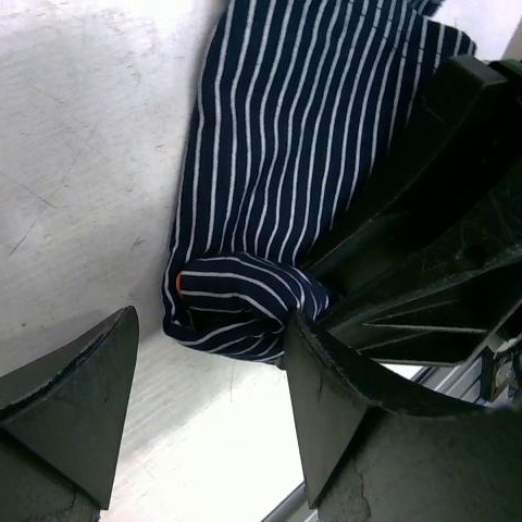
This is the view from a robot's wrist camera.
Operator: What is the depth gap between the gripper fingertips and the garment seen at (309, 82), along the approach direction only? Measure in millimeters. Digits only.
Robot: 78
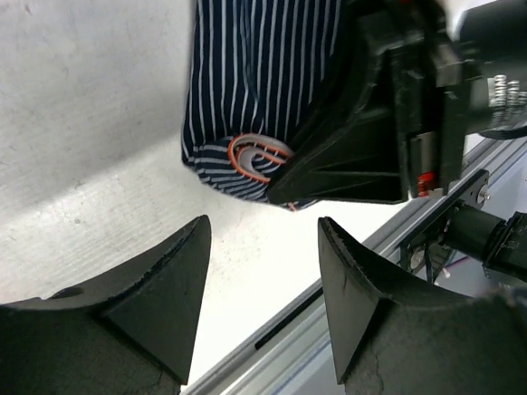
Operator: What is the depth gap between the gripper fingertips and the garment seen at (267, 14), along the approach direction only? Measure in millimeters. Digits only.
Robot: 120
